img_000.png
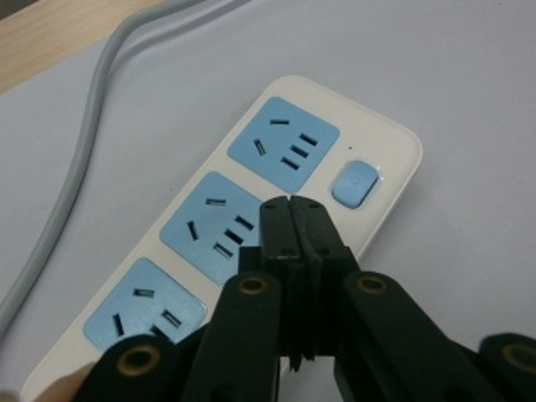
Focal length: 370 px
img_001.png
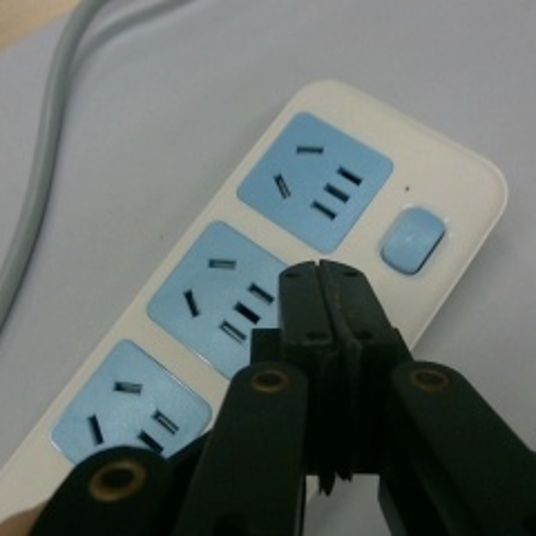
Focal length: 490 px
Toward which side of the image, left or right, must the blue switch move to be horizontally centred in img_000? left
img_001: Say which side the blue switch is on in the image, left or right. right
